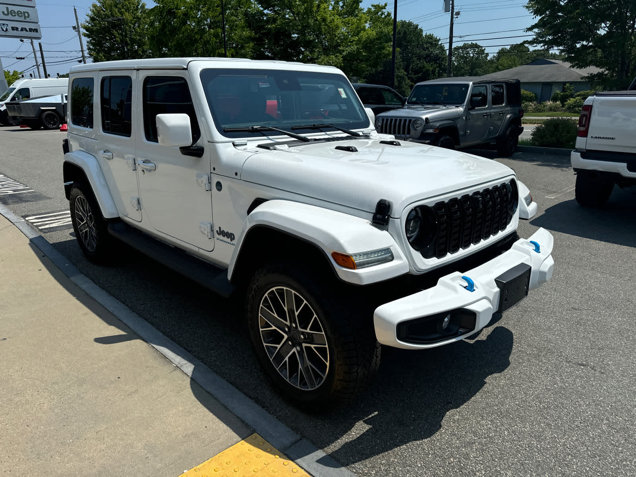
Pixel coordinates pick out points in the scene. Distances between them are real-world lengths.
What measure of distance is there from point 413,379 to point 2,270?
4542 mm

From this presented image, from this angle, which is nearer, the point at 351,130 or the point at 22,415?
the point at 22,415

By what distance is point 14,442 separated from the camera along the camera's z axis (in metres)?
2.70

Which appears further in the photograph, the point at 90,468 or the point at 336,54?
the point at 336,54

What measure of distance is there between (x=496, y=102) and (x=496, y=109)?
0.85 feet

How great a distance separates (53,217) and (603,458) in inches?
298

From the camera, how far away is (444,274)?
289cm

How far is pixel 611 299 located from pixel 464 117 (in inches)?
293

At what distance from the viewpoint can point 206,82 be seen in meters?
3.55

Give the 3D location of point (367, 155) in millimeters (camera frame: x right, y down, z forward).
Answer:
(330, -560, 3334)

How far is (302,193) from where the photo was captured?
2.89 m

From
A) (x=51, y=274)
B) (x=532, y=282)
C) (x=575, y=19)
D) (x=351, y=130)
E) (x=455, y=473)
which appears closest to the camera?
(x=455, y=473)

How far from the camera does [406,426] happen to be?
2.85m

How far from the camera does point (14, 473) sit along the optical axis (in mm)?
2482

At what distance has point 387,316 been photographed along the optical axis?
2.36 metres

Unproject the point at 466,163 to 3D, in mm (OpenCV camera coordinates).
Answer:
(991, -499, 3322)

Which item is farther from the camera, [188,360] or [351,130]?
[351,130]

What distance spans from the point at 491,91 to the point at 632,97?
639cm

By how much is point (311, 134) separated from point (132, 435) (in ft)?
7.83

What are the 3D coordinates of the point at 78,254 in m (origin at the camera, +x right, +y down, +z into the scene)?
(-2.82, 0.19, 5.83)

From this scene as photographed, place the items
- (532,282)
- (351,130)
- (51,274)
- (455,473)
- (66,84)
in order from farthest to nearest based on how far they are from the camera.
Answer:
1. (66,84)
2. (51,274)
3. (351,130)
4. (532,282)
5. (455,473)

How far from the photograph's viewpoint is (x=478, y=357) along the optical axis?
354 centimetres

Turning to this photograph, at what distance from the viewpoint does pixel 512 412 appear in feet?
9.66
